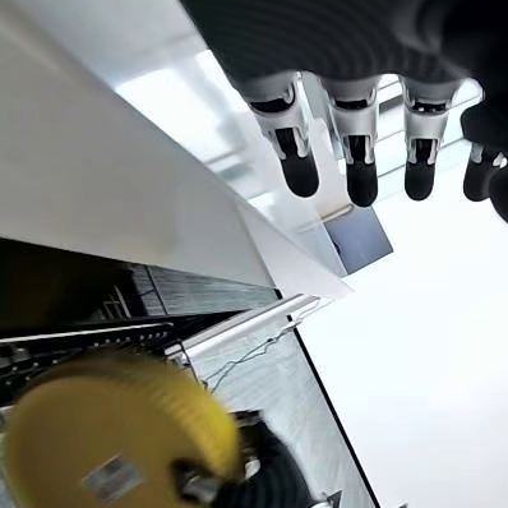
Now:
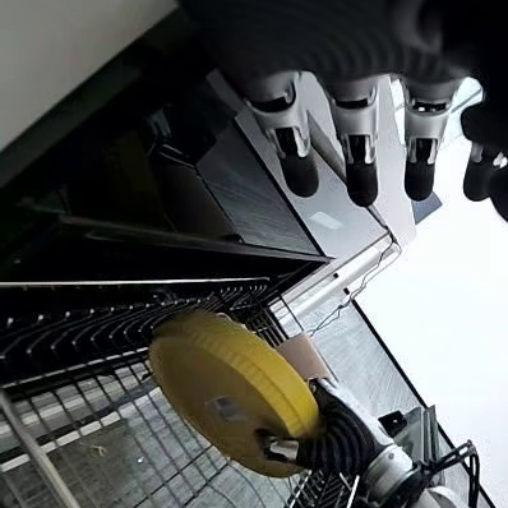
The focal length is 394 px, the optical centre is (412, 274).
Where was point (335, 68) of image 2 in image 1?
on the gripper
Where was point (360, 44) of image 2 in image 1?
on the gripper
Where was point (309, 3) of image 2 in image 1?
on the gripper
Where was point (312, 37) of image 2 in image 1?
on the gripper
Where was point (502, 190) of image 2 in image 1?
on the gripper
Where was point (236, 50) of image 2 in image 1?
on the gripper
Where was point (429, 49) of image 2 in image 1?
on the gripper
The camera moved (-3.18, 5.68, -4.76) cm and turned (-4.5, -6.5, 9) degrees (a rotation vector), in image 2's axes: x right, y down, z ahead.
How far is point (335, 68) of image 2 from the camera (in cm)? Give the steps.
Match in image 1: it moves with the camera, so can't triangulate
Depth ≈ 9.1 cm
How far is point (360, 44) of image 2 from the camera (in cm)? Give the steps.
Match in image 1: it moves with the camera, so can't triangulate
Depth ≈ 8.1 cm
